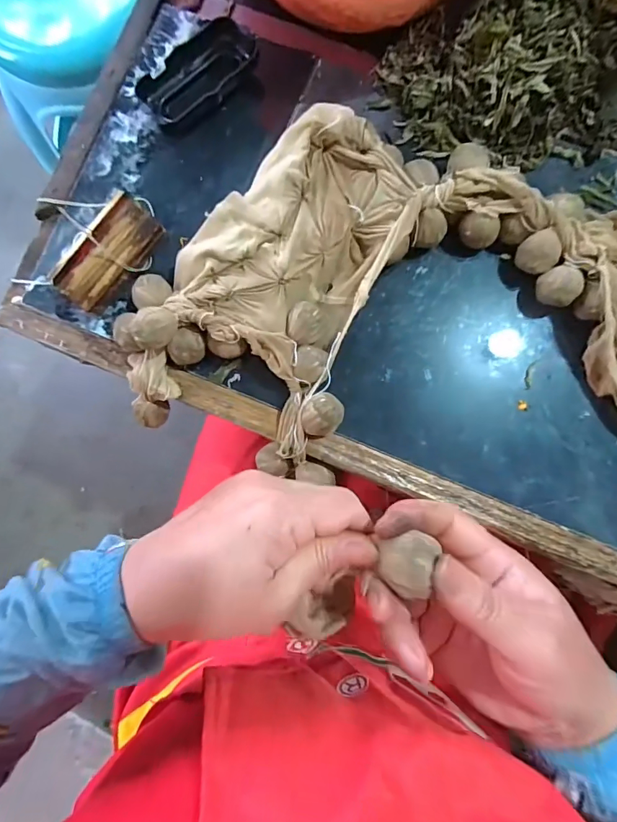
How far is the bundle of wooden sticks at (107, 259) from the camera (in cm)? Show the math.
Opposite edges: (149, 210), (66, 299)
Actual size ≈ 10.1 cm
Size in the image = √((149 − 66)² + (299 − 210)²) = 122 px
Focal length ≈ 430 px
Depth = focal length × actual size ÷ size in the image = 430 × 10.1 ÷ 122 = 35.6 cm
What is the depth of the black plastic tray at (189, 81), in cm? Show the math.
Opposite edges: (156, 120), (254, 38)
Actual size ≈ 11.4 cm
Size in the image = √((254 − 156)² + (120 − 38)²) = 128 px
Depth = focal length × actual size ÷ size in the image = 430 × 11.4 ÷ 128 = 38.3 cm
